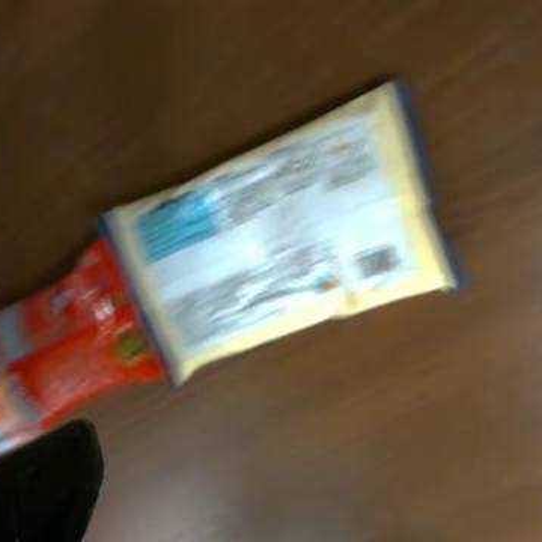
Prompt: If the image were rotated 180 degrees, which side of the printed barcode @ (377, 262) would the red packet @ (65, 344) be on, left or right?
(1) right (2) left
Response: 1

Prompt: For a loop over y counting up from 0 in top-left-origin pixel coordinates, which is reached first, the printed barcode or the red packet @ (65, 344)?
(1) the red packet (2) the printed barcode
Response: 2

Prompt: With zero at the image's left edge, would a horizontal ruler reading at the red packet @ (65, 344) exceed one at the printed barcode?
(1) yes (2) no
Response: 2

